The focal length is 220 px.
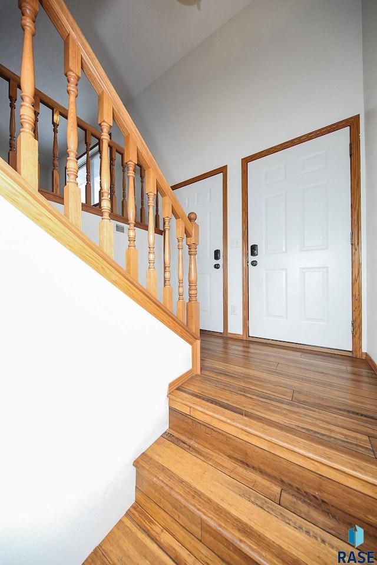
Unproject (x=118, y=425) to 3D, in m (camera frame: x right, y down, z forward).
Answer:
(-0.31, 0.64, 0.97)

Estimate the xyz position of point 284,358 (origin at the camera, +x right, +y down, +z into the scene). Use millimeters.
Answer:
(764, 605, 1727)

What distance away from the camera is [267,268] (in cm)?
219

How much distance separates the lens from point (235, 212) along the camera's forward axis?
2.38 meters

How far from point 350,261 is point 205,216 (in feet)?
5.01

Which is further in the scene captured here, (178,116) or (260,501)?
(178,116)

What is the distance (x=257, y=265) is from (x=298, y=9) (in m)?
2.36

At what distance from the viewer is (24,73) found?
73 cm

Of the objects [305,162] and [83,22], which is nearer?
[305,162]

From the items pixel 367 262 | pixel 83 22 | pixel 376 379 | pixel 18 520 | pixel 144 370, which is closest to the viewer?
pixel 18 520

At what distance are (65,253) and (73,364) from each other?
42 centimetres

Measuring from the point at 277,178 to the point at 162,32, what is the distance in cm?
227

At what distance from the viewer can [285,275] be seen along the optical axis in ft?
6.86

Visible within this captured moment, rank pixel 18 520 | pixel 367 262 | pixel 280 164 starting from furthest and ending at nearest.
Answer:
pixel 280 164 → pixel 367 262 → pixel 18 520

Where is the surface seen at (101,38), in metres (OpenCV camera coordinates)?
(-1.06, -2.96, 2.64)

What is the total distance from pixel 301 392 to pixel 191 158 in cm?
271

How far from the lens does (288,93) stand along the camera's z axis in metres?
2.04

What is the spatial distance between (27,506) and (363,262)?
7.74ft

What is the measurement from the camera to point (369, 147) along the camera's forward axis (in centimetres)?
163

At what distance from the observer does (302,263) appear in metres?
2.00

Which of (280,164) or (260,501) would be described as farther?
(280,164)

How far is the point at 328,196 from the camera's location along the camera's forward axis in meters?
1.88

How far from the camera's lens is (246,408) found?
1034 millimetres
